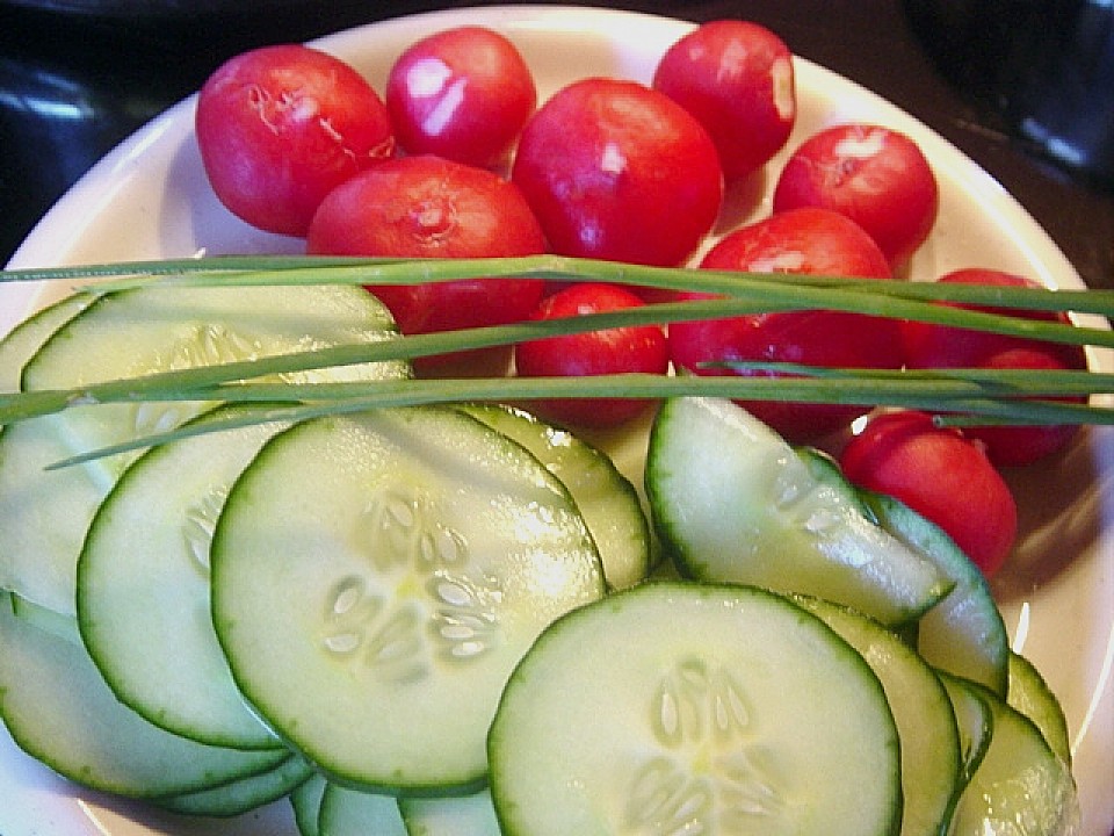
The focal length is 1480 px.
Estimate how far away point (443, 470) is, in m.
0.178
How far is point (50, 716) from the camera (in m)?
0.176
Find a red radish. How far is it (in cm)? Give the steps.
Pixel: (435, 231)
Edge pixels: (328, 196), (542, 282)
Span in the image = √((542 − 328)² + (282 − 196)²) = 231 px
Actual span ≈ 3.2 cm
Distance = focal length × actual span ÷ span in the image = 1480 × 3.2 ÷ 231 = 20.5 cm
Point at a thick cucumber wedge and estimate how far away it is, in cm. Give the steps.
Pixel: (392, 589)
Edge pixels: (309, 756), (476, 422)
Span in the image = √((476 − 309)² + (756 − 422)²) = 373 px
Actual span ≈ 4.3 cm
Distance = focal length × actual span ÷ span in the image = 1480 × 4.3 ÷ 373 = 17.1 cm
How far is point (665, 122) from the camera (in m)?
0.213
